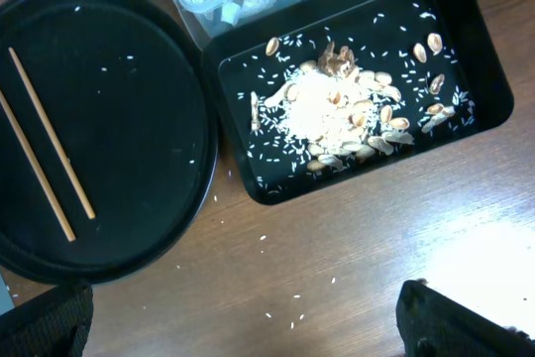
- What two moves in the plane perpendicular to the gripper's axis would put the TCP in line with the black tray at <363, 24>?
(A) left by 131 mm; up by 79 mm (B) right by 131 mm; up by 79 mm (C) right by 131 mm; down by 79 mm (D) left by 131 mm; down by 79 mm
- (B)
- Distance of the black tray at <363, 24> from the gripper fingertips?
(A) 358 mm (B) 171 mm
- (A)
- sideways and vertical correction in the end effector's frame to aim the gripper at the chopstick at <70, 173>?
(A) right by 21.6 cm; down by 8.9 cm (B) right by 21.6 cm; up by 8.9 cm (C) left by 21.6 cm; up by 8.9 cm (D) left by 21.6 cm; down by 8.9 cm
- (D)
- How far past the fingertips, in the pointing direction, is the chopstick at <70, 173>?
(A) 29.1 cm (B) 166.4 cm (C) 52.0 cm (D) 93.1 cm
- (A)
